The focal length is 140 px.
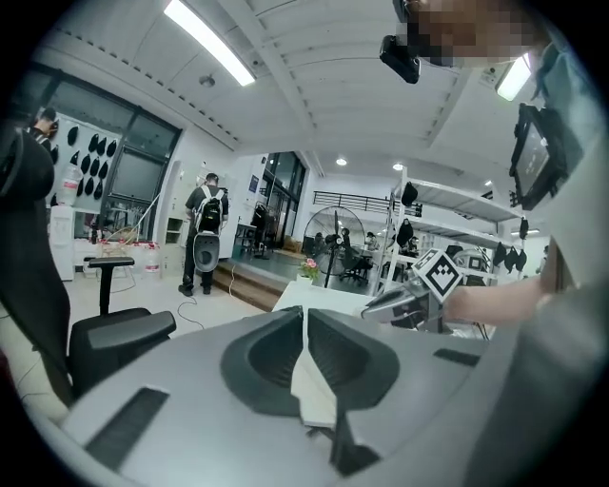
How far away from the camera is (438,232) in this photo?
1.55 m

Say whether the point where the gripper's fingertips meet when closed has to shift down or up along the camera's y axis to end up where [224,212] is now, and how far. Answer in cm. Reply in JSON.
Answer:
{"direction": "up", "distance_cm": 42.2}

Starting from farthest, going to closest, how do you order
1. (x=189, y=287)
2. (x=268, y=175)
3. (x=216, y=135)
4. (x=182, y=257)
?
(x=268, y=175) > (x=216, y=135) > (x=182, y=257) > (x=189, y=287)

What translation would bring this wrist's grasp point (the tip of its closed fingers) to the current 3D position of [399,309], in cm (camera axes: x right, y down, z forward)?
(15.6, 6.6, 9.8)

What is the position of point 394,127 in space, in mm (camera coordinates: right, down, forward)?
(1360, -1695, 1616)

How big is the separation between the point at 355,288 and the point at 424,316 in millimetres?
2557

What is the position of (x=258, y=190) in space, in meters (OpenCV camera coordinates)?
(-1.327, -1.455, 3.968)

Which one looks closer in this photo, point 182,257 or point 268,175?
point 182,257

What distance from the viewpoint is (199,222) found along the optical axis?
146.8 cm

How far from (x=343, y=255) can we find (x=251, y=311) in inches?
51.36

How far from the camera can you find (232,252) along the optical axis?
2907 mm

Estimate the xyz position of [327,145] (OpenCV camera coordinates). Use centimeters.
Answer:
(41.1, -164.4, 219.2)

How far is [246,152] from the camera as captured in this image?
282.5cm

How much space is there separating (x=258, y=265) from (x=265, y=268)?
188 mm

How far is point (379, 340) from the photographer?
61 mm

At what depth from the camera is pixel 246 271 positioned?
8.156 feet

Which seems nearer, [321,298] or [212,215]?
[321,298]

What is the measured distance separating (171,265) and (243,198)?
7.618 ft

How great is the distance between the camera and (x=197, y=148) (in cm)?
205.5

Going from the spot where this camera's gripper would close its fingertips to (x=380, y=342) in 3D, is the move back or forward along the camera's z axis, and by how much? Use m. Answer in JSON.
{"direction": "back", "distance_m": 0.050}

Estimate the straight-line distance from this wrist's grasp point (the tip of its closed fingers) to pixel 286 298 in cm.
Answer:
50.4

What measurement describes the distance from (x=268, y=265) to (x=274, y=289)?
3.525ft

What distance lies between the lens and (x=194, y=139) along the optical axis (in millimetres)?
1938

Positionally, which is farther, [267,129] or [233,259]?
[233,259]

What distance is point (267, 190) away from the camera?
16.158ft

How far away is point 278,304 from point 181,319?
1348 mm

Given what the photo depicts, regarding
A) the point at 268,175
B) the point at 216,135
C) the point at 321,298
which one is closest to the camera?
the point at 321,298
